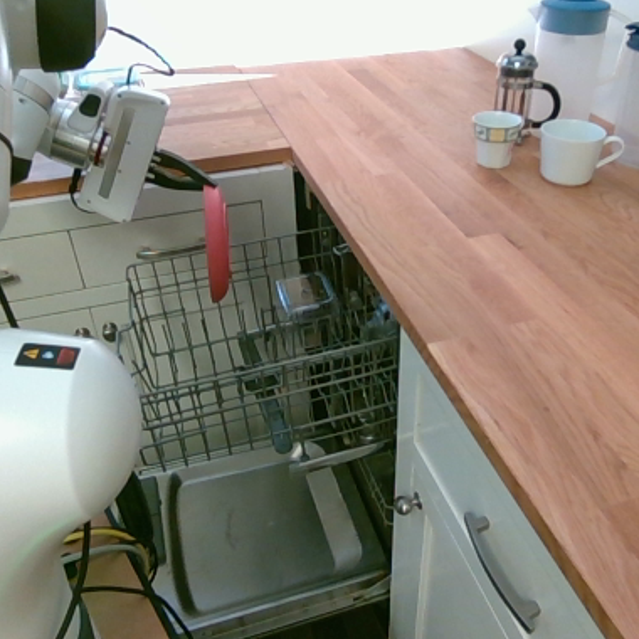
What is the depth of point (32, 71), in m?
0.80
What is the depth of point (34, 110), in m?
0.81
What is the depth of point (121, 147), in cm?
93.4
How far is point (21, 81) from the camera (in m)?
0.79
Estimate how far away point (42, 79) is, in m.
0.81
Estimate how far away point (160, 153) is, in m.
0.95
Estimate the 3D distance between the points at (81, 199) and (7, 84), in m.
0.21
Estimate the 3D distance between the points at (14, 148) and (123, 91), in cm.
17.5
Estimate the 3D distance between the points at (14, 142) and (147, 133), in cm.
18.6
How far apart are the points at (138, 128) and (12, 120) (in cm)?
17.4
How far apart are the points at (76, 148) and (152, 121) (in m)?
0.11
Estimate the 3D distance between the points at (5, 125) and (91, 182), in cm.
17.6
